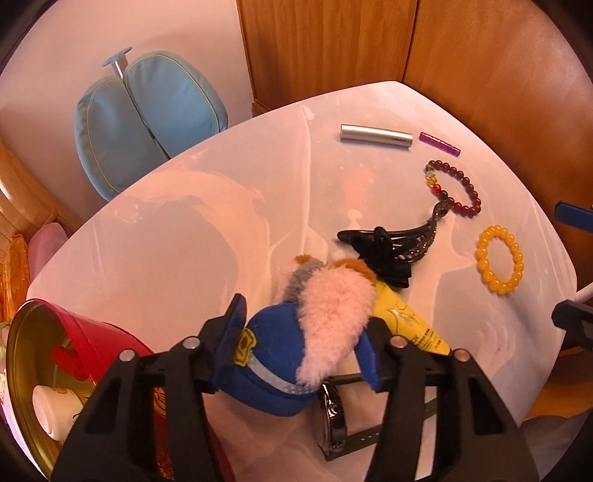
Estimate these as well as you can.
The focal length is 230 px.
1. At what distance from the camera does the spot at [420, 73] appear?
Around 28.9 centimeters
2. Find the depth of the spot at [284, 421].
Around 12.2 centimeters
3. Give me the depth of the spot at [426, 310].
Around 15.0 centimeters
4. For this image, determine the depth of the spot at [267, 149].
Around 23.1 centimeters
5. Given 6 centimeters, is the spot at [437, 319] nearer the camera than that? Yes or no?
No
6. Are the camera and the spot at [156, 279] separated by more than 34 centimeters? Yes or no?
No
